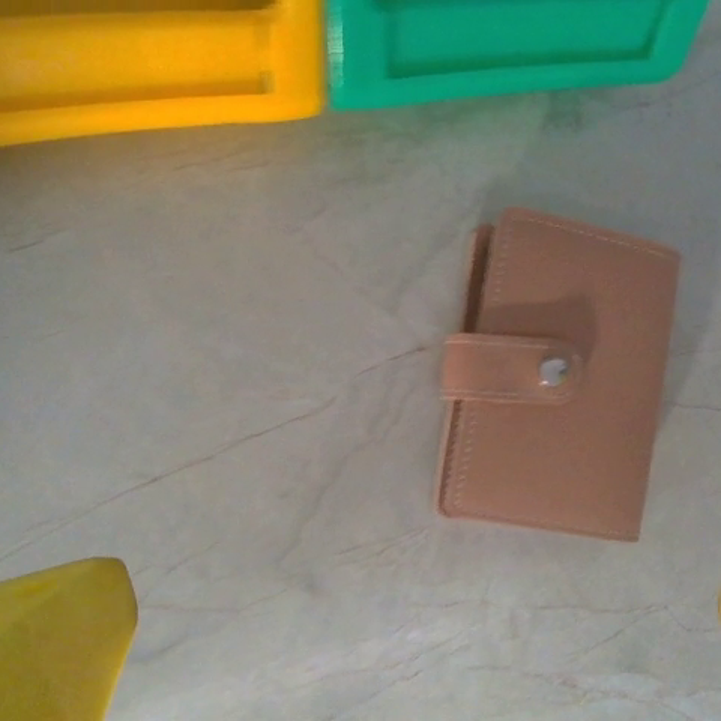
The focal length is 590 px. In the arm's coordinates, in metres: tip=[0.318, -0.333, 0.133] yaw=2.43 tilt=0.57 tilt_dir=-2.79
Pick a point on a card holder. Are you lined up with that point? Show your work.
Card holder: pixel (558, 376)
Spot straight below the gripper: (327, 478)
Offset right in the picture ≈ 0.071 m
Offset up in the picture ≈ 0.034 m
Picture right, in the arm's axes = (cos(yaw), sin(yaw)) = (cos(2.43), sin(2.43)) = (-0.757, 0.653)
Picture up, in the arm's axes = (-sin(yaw), cos(yaw)) = (-0.653, -0.757)
Move = offset right * picture right + offset up * picture up = 0.071 * (-0.757, 0.653) + 0.034 * (-0.653, -0.757) = (-0.076, 0.021) m
New position = tip + move = (0.318, -0.333) + (-0.076, 0.021) = (0.242, -0.312) m
Distance to move = sqrt((-0.076)^2 + 0.021^2) = 0.079 m
Lined up (within 0.02 m)? 0.079 >= 0.02, so no
